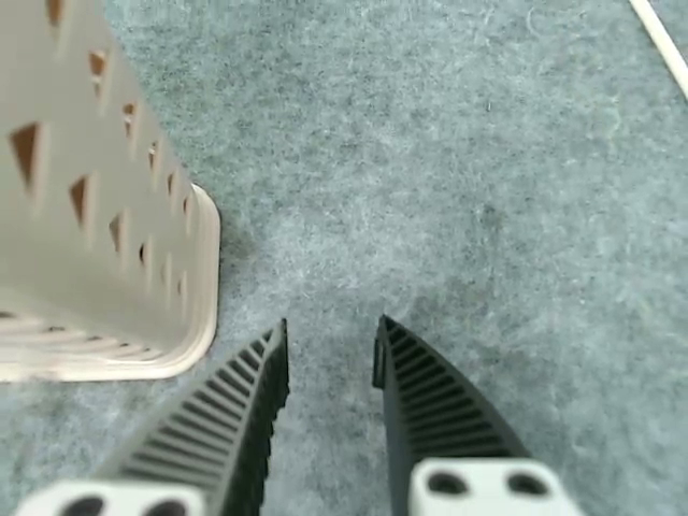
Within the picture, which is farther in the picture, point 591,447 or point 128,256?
point 591,447

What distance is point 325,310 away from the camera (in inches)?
6.57

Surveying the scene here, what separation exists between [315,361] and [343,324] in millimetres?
16

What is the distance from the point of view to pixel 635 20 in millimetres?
192

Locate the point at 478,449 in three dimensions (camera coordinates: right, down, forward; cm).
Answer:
(2.3, 3.3, 8.4)

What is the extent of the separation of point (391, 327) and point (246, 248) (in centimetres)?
6.9

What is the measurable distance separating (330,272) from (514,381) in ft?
0.235

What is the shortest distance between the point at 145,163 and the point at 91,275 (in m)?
0.035

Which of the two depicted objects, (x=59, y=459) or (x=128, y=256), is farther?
(x=59, y=459)

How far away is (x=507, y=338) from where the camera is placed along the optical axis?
16.5 centimetres

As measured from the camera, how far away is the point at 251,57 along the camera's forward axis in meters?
0.195

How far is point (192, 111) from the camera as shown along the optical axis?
188 millimetres

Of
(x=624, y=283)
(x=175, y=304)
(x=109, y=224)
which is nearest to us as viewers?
(x=109, y=224)

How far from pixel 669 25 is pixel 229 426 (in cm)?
22.4

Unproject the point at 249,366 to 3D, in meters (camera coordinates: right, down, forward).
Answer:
(-0.021, 0.024, 0.110)

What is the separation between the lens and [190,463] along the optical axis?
0.081 metres

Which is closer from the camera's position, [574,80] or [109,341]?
[109,341]

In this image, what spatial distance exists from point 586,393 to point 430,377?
85 millimetres

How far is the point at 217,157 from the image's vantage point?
183mm

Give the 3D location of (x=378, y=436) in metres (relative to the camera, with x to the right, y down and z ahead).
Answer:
(0.012, 0.057, 0.156)

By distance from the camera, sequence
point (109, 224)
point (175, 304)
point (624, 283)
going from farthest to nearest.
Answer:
1. point (624, 283)
2. point (175, 304)
3. point (109, 224)

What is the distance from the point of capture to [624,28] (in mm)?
192

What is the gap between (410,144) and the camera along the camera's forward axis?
18.4 centimetres
